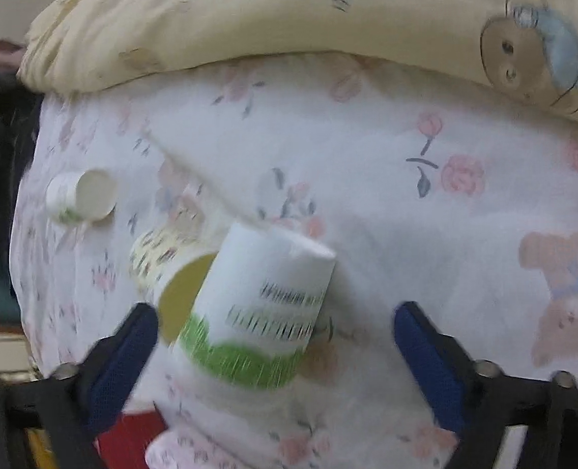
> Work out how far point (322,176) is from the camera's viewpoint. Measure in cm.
Roughly 16.4 centimeters.
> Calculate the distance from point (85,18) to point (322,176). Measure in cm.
Roughly 33.6 centimeters.
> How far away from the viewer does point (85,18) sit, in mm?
Roughly 236 millimeters.
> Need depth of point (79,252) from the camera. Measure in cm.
Roughly 32.7 centimeters.
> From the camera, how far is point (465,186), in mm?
Roughly 126 millimeters.
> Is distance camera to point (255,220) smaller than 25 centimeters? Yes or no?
Yes.
